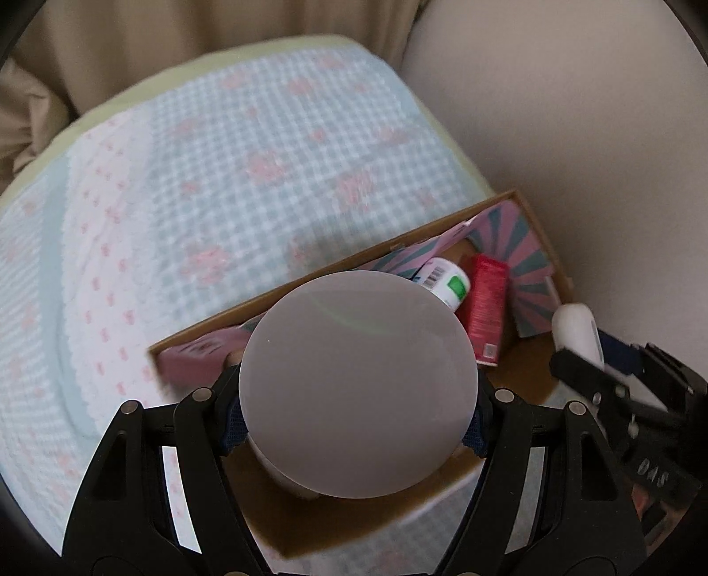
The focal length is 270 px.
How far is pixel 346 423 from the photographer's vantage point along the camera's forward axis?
71mm

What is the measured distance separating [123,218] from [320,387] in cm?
32.2

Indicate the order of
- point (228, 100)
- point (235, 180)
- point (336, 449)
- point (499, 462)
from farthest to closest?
point (228, 100) > point (235, 180) > point (336, 449) > point (499, 462)

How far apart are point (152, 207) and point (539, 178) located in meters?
0.600

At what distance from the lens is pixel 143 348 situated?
205 millimetres

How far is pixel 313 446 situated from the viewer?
6.9cm

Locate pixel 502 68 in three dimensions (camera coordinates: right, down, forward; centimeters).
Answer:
(27.4, -37.6, 33.9)

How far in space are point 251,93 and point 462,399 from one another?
0.414 m

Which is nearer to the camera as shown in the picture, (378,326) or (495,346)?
(378,326)

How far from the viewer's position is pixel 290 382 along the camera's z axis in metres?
0.074

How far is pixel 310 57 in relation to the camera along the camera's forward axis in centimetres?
34.2

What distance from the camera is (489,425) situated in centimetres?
6.8

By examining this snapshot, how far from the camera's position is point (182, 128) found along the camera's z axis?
0.896 ft

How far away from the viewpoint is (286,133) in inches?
11.55

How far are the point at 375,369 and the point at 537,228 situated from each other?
0.206 metres

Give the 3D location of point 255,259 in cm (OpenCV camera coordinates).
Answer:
(-9.3, -1.3, 24.8)

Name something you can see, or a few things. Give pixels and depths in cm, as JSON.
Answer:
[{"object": "open cardboard box", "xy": [538, 239], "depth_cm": 19.8}, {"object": "grey lid", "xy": [359, 383], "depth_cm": 7.5}]

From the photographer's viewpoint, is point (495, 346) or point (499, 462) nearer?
point (499, 462)
